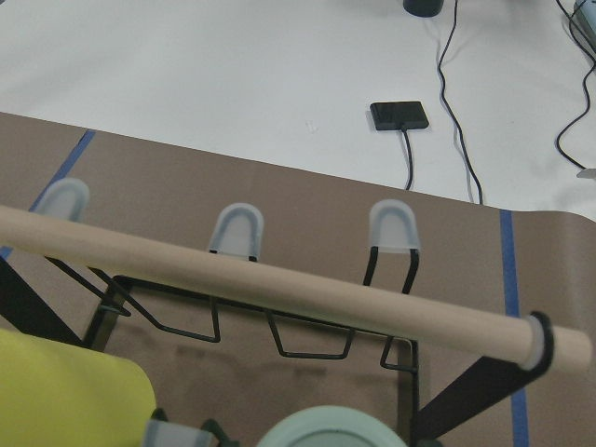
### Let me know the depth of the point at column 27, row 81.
Estimated at 25 inches.

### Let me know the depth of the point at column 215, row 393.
Estimated at 11 inches.

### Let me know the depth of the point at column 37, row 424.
Estimated at 6 inches.

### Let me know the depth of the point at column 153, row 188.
Estimated at 15 inches.

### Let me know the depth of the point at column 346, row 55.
Estimated at 27 inches.

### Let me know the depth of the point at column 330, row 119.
Estimated at 24 inches.

